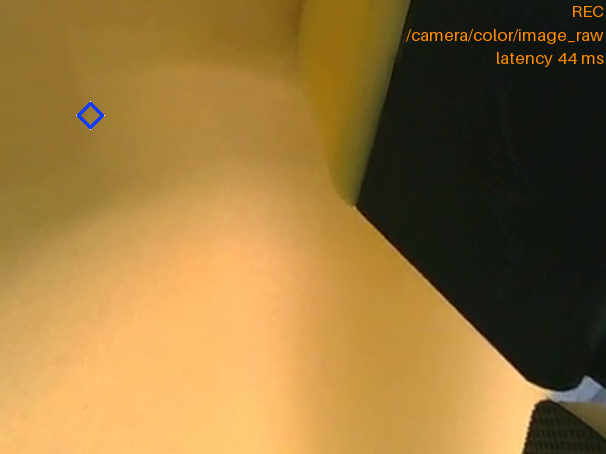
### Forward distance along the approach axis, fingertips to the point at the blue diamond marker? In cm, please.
3.0

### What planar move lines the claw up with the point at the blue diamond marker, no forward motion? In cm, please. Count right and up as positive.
(-2.2, 3.6)

